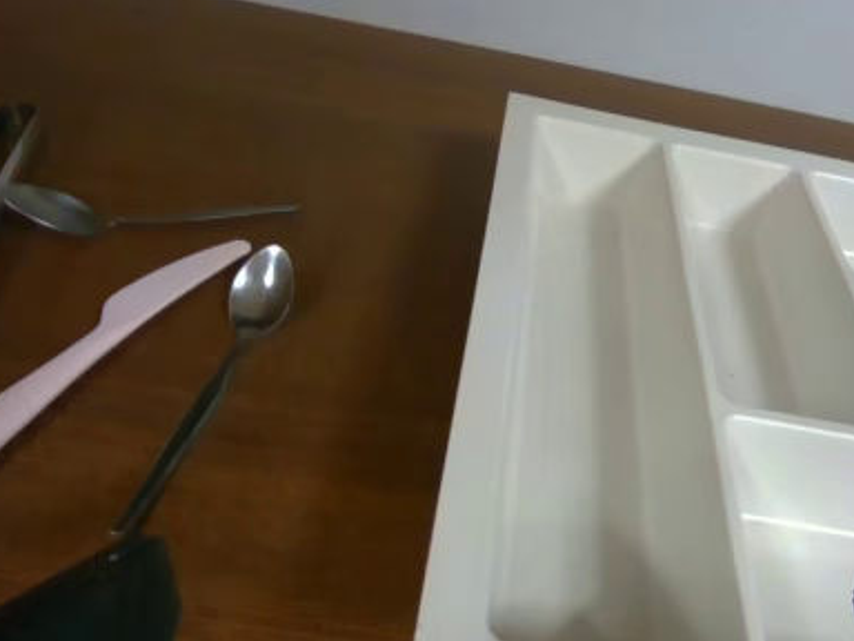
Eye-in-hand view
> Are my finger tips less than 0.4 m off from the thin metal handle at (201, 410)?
Yep
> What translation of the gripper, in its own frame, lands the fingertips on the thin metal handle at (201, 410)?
0.123 m left; 0.082 m down; 0.160 m forward
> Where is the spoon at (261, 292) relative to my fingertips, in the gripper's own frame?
0.111 m left; 0.055 m down; 0.209 m forward
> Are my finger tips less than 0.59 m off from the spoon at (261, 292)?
Yep
